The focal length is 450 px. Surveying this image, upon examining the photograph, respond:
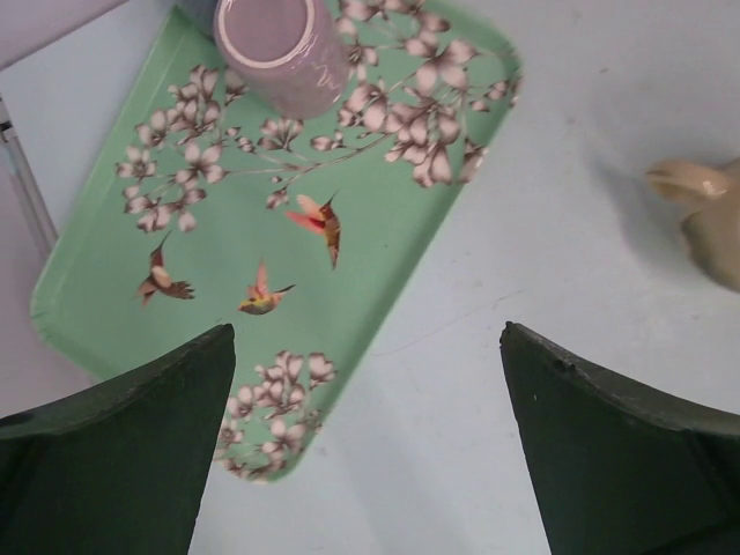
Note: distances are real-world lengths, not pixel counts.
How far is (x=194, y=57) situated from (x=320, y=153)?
15.1cm

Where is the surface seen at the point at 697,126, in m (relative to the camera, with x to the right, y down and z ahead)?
(0.261, -0.124, 0.360)

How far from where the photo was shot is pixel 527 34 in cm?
37.6

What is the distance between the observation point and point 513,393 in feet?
0.450

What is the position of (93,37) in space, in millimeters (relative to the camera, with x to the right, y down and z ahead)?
(-270, -234, 430)

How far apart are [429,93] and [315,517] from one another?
0.398m

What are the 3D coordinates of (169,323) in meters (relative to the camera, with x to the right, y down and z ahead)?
(-0.194, 0.040, 0.428)

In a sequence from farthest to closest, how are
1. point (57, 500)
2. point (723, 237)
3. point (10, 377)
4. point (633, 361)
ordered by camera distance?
point (10, 377), point (633, 361), point (723, 237), point (57, 500)

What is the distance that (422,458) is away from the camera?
40.5 cm

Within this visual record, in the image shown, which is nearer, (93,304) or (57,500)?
(57,500)

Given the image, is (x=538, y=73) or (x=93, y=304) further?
(x=93, y=304)

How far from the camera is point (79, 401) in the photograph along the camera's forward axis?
8.6 cm

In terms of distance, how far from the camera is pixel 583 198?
0.375 m

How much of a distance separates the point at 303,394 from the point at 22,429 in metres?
0.355

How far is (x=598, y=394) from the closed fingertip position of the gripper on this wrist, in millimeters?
77

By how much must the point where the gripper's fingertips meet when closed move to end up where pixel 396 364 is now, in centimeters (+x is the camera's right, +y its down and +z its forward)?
(2.2, 5.7, 25.5)

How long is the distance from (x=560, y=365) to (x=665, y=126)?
1.163 feet

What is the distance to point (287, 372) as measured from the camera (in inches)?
16.32

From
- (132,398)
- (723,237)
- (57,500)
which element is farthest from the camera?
(723,237)

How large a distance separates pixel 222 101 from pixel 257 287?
0.173 metres

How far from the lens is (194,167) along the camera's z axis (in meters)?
0.417

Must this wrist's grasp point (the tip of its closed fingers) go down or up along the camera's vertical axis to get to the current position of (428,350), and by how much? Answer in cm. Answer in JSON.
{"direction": "down", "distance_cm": 4.4}

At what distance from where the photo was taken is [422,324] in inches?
15.72

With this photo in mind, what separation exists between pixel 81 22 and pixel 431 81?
34.6cm

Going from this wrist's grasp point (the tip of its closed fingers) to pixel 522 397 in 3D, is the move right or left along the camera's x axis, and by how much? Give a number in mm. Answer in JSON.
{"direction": "right", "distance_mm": 44}

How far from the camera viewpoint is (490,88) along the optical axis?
1.242 feet

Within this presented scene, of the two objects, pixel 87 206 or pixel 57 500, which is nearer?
pixel 57 500
